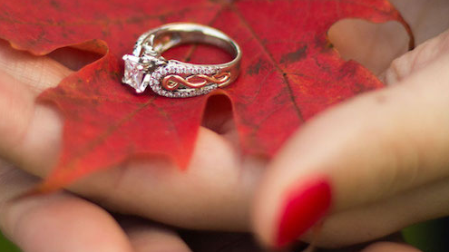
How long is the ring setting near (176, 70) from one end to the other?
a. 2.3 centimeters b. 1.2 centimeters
a
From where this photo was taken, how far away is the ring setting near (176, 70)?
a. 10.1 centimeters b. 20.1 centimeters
b
